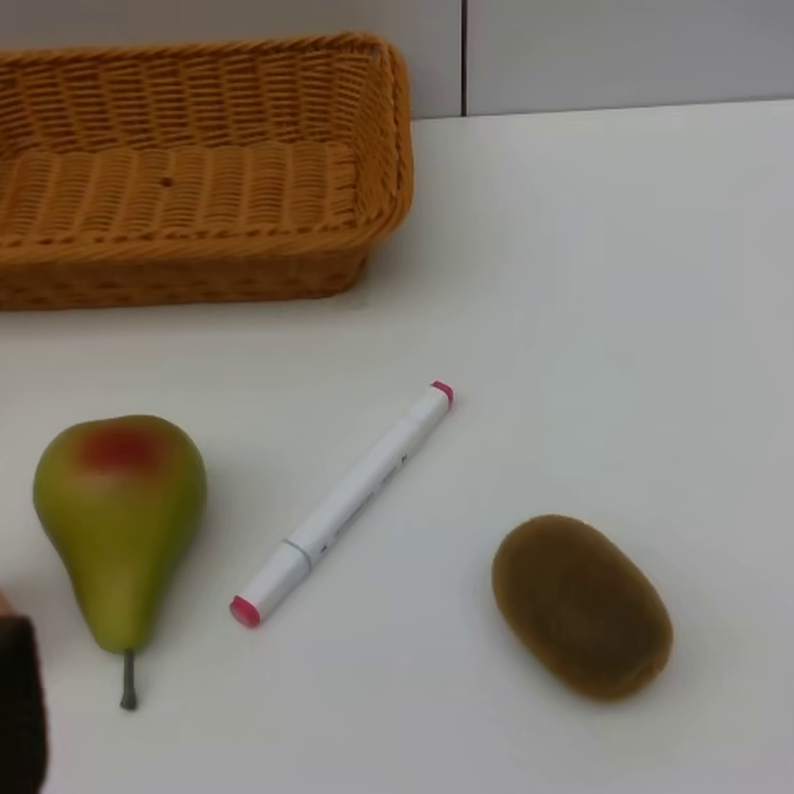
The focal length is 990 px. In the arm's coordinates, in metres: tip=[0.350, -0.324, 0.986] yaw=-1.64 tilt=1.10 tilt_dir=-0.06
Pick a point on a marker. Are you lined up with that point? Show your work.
Marker: at (343, 502)
Going straight down, the gripper lands: below the image
Error right in the image: about -0.032 m
Error up in the image: about 0.202 m
Image right, in the arm's axes = (cos(yaw), sin(yaw)) = (cos(-1.64), sin(-1.64)) = (-0.069, -0.998)
Image up, in the arm's axes = (-sin(yaw), cos(yaw)) = (0.998, -0.069)
Move = error right * image right + error up * image up = -0.032 * (-0.069, -0.998) + 0.202 * (0.998, -0.069) = (0.204, 0.018) m
Goal = tip + move = (0.350, -0.324) + (0.204, 0.018) = (0.554, -0.306) m
Distance to move = sqrt(0.204^2 + 0.018^2) = 0.205 m
Lined up (within 0.02 m)? 0.205 >= 0.02, so no
